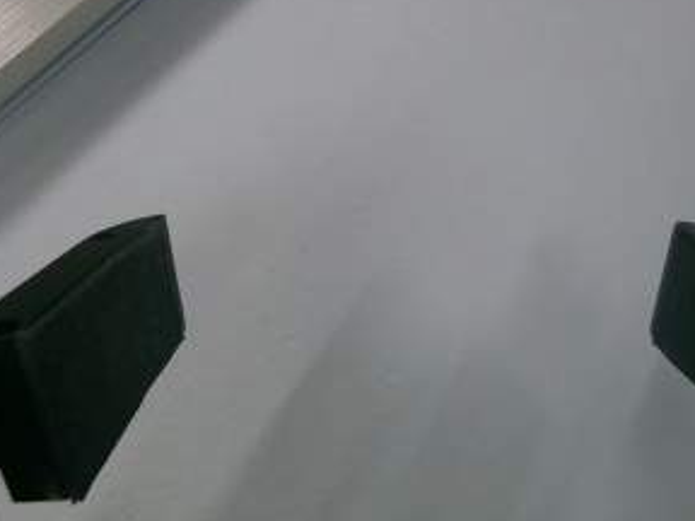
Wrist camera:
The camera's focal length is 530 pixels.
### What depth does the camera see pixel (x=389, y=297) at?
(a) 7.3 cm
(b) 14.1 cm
(b) 14.1 cm

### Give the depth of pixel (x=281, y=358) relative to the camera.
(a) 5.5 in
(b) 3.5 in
(a) 5.5 in

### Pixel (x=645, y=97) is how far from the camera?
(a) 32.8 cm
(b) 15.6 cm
(b) 15.6 cm

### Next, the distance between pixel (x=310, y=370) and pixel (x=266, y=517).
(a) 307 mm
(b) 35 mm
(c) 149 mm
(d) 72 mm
(b) 35 mm

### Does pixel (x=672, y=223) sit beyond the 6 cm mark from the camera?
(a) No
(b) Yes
(b) Yes

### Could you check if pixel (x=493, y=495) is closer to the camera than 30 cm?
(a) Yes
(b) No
(a) Yes

